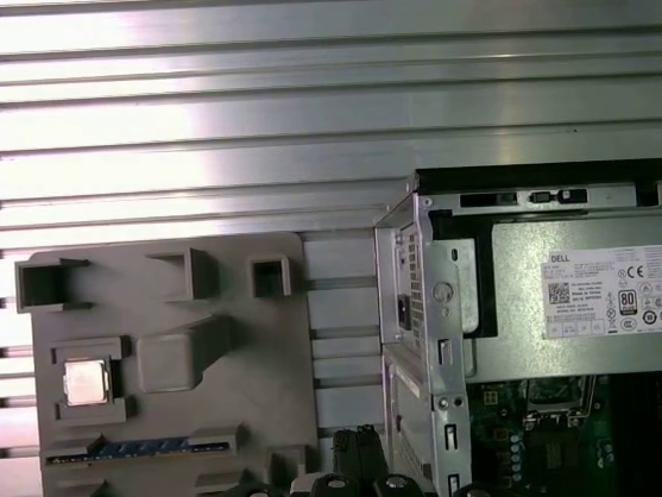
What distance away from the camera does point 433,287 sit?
0.213 m

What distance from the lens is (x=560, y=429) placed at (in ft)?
1.182

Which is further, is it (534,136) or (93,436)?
(534,136)

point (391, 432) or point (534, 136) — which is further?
point (534, 136)

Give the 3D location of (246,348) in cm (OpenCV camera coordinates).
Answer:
(-6.7, 8.0, 37.3)

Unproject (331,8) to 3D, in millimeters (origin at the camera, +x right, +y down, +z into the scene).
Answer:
(0, -202, 401)

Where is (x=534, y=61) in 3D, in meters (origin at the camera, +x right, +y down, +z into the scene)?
(0.173, -0.159, 0.403)

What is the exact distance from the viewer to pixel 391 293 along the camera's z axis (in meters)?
0.373

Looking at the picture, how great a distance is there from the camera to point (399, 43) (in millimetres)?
400

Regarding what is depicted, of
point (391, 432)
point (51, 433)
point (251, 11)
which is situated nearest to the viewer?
point (391, 432)

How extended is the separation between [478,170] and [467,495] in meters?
0.151

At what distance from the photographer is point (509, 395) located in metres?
0.361

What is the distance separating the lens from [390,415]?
34.7 cm

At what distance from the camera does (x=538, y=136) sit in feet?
1.305

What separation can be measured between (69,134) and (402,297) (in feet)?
0.988

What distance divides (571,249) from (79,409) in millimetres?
359

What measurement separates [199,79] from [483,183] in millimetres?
275

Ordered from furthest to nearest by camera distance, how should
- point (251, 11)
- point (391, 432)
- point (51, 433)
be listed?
point (251, 11) > point (51, 433) > point (391, 432)

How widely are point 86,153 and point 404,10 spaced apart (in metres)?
0.292

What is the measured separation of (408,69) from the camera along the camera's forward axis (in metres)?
0.399

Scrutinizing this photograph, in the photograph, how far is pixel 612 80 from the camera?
0.403m

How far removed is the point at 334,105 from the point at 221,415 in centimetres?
26.9

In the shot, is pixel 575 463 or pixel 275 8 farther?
pixel 275 8
